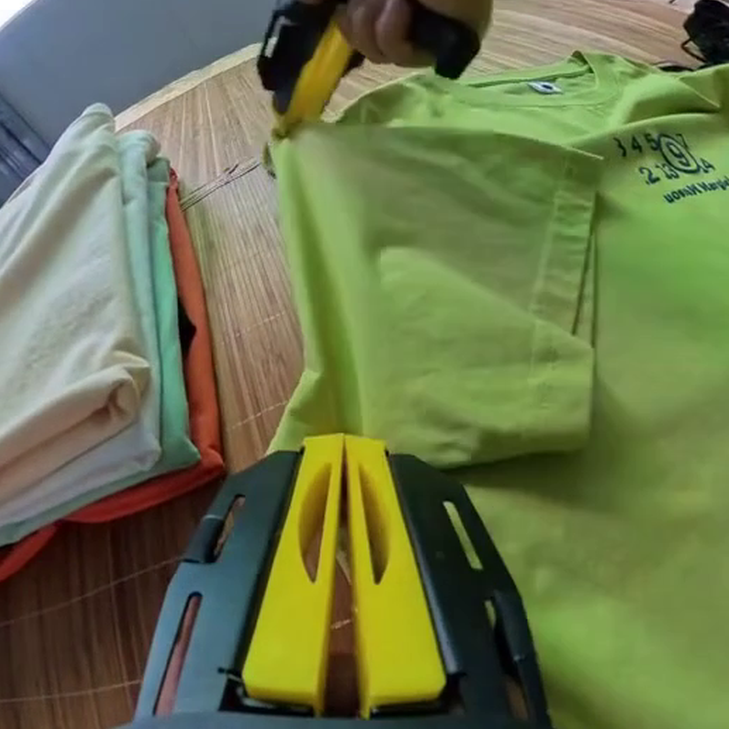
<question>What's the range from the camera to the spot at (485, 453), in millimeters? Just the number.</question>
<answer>144</answer>
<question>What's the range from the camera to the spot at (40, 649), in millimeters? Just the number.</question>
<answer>140</answer>
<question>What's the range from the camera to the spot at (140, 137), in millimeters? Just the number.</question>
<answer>291</answer>
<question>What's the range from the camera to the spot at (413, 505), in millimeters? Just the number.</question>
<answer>90</answer>
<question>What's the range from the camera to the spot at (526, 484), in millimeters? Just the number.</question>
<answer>138</answer>
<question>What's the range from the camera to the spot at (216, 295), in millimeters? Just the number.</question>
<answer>248</answer>
